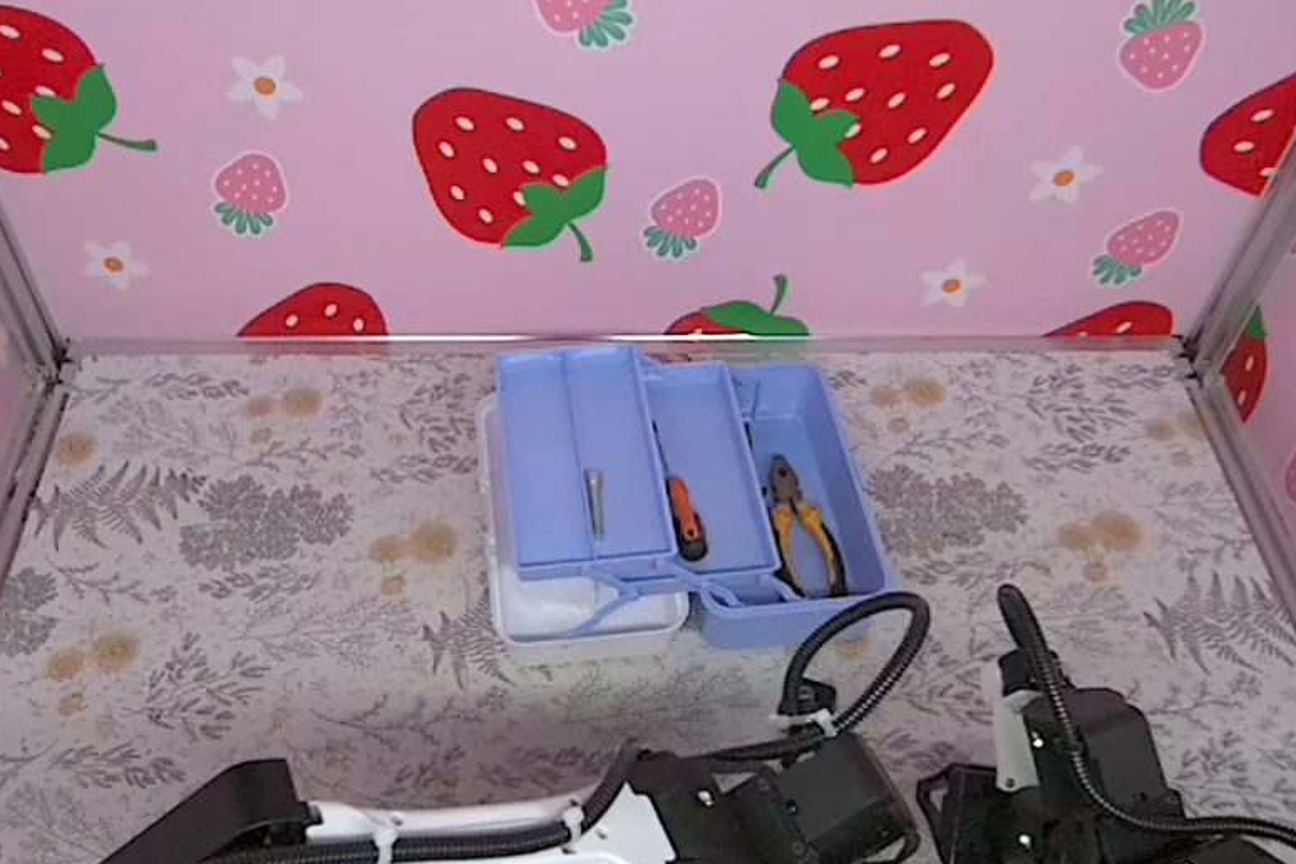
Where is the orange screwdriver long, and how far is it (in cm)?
(685, 509), 100.2 cm
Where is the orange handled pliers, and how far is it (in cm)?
(792, 508), 109.1 cm
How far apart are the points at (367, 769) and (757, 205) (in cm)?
61.3
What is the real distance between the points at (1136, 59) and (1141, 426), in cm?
34.8
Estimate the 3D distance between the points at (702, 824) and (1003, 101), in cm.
75.6
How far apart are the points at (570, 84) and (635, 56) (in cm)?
6.1
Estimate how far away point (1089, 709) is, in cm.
69.4
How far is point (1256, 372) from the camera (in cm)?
121.4
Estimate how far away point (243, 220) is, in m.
1.17
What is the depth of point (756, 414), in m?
1.17
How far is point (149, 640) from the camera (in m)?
1.03
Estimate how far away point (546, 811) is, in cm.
53.9
